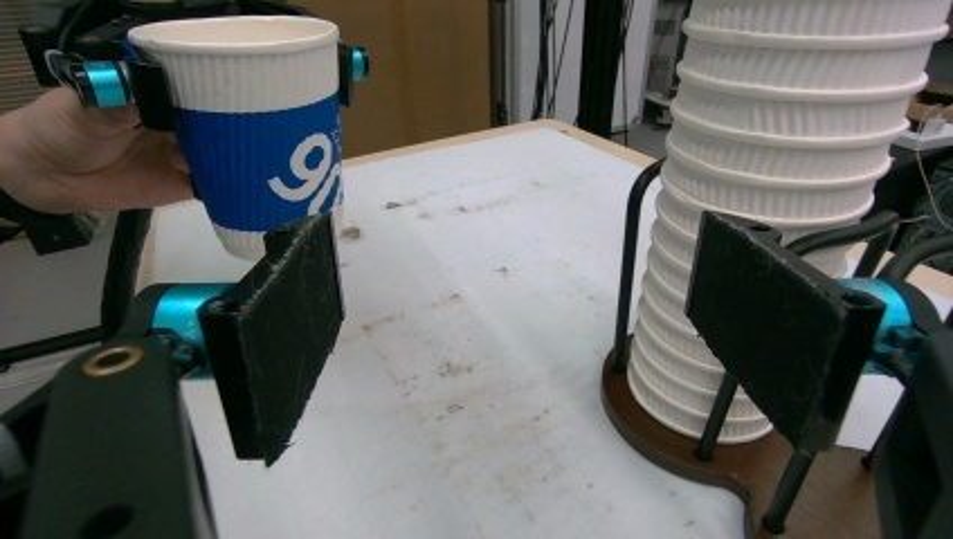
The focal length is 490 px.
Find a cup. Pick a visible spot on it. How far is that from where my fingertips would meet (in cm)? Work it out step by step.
Where the fingertips would meet: at (515, 297), depth ≈ 11.2 cm
Cup: at (250, 66), depth ≈ 16.5 cm
Forward = object depth - fingertip depth = 16.5 - 11.2 = 5.3 cm
Right of the fingertips ≈ -8.6 cm
Down from the fingertips ≈ -7.5 cm
Distance = √(forward² + right² + down²) = √(5.3² + (-8.6)² + (-7.5)²) = 12.6 cm
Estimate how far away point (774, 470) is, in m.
0.22
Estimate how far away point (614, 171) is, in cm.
56.0
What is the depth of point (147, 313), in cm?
7.9
